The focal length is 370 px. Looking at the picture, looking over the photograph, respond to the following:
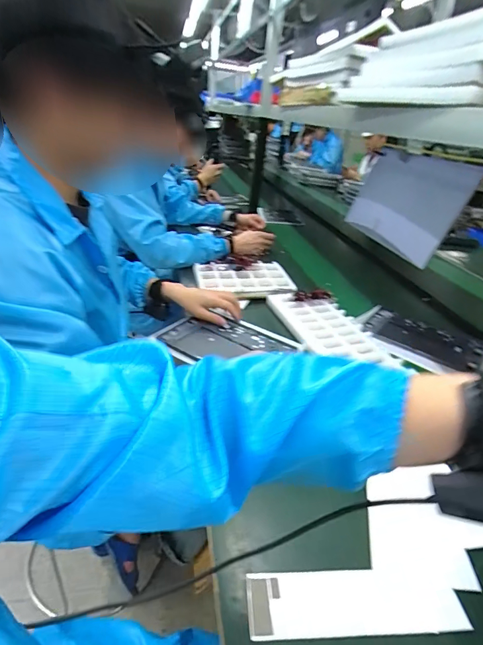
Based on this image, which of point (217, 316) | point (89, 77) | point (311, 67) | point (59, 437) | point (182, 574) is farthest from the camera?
point (311, 67)

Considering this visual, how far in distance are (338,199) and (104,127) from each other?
7.133 ft

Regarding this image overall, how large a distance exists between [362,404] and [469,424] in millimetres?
65

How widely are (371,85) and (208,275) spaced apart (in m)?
0.586

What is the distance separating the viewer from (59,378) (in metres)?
0.222

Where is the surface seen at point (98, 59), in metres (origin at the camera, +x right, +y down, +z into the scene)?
(-0.202, -0.372, 0.524)

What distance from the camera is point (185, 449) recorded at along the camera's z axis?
236mm

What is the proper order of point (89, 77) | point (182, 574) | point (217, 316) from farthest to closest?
point (182, 574) > point (217, 316) > point (89, 77)

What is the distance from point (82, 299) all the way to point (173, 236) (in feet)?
2.052

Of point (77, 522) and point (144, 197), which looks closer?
point (77, 522)

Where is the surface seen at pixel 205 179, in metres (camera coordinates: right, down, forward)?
(-0.166, -0.657, 1.705)

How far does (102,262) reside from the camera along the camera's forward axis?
2.186ft

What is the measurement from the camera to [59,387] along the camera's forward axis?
21.7cm

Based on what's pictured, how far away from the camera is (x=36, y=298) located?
464mm

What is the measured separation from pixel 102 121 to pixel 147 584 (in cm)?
111.9

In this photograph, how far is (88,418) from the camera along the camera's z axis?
0.219 meters

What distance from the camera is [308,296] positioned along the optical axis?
0.892 metres

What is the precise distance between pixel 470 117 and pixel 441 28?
0.698ft

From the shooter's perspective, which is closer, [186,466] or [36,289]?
[186,466]

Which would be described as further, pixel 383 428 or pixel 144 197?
pixel 144 197

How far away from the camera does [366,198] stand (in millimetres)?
1297

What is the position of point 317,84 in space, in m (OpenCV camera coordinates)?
(0.225, -0.701, 1.091)

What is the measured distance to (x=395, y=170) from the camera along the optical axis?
115.9 centimetres
